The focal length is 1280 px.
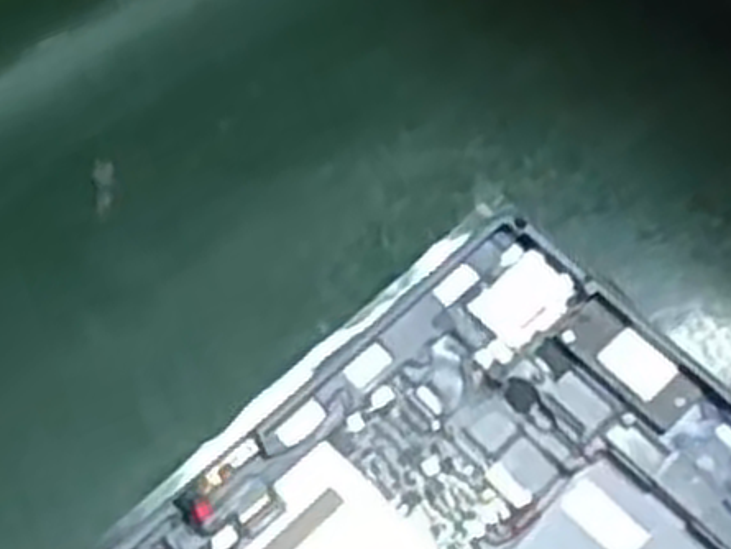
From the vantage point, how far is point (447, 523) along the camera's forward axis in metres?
0.328

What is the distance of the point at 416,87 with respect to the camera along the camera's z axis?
0.424 meters

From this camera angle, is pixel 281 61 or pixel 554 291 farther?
pixel 281 61

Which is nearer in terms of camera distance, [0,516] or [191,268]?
[0,516]

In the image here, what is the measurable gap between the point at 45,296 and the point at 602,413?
0.511 feet

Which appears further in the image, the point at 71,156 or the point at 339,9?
the point at 339,9

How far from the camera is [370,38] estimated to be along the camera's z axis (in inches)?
16.77

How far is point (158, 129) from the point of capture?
39.0 cm

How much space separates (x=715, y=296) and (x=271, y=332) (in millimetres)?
135

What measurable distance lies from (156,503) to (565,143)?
18.7cm

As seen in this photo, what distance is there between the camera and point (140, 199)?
38.0cm

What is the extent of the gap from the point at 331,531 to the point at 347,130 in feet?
0.468

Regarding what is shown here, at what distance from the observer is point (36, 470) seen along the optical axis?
33.5 cm

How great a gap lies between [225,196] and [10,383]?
8.7cm

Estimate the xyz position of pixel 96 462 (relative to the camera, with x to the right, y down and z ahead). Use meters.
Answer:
(-0.072, 0.051, 0.339)

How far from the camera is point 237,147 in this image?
1.290ft

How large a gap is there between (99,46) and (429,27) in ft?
0.363

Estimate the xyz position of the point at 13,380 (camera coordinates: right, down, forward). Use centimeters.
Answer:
(-9.7, 3.0, 34.6)

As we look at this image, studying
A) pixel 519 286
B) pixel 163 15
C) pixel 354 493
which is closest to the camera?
pixel 354 493

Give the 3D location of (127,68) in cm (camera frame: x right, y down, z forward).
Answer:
(-7.4, -6.5, 39.5)

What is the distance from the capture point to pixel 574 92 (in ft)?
1.411

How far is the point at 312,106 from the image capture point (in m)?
0.410

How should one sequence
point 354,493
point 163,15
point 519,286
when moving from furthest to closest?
1. point 163,15
2. point 519,286
3. point 354,493
